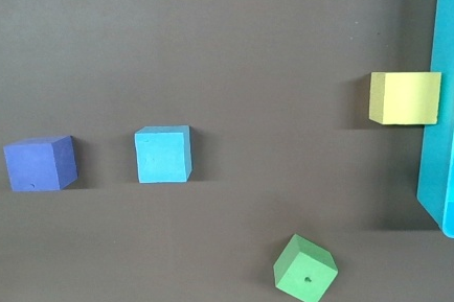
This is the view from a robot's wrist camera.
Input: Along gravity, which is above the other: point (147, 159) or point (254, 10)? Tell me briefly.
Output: The one that's higher is point (147, 159).
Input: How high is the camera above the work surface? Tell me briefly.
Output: The camera is 53.8 centimeters above the work surface.
